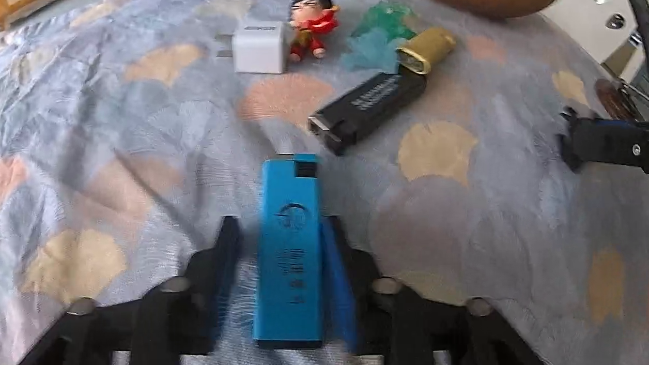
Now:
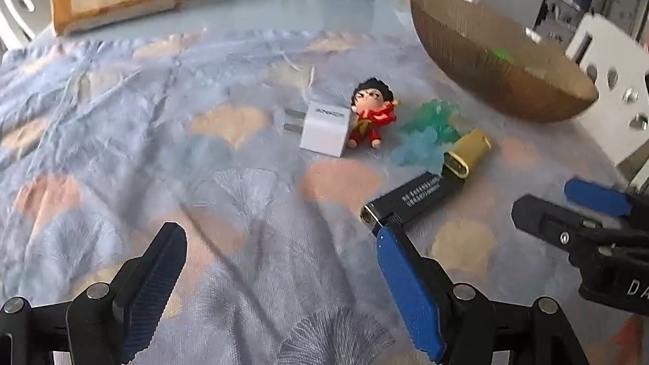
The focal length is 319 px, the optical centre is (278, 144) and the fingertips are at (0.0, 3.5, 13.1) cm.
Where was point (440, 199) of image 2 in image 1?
[400, 101]
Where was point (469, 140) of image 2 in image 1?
[426, 37]
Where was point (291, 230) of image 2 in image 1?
[231, 157]
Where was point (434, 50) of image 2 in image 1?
out of view
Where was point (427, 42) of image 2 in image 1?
out of view
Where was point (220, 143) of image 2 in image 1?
[154, 85]
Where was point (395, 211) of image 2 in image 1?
[347, 118]
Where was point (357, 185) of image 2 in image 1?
[302, 98]
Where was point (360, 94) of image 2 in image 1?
[296, 6]
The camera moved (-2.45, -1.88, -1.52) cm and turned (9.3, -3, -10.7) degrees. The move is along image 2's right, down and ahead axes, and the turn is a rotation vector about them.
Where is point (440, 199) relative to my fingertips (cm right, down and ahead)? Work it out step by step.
Match in image 1: (400, 101)
Lens distortion: too large to triangulate
Depth ~ 17.7 cm
Right of the camera ~ 10.1 cm
Down from the camera ~ 3.4 cm
From the fingertips = (right, down, depth) - fingertips = (10.1, 3.4, 17.7) - (0.0, 3.5, 13.1) = (10.1, -0.1, 4.6) cm
Between the fingers? no
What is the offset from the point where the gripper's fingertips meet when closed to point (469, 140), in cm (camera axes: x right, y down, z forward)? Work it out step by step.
Match in image 1: (426, 37)
Lens distortion: too large to triangulate
Depth ~ 20.9 cm
Right of the camera ~ 14.4 cm
Down from the camera ~ -0.3 cm
From the fingertips = (right, down, depth) - fingertips = (14.4, -0.3, 20.9) - (0.0, 3.5, 13.1) = (14.4, -3.8, 7.8) cm
Between the fingers? no
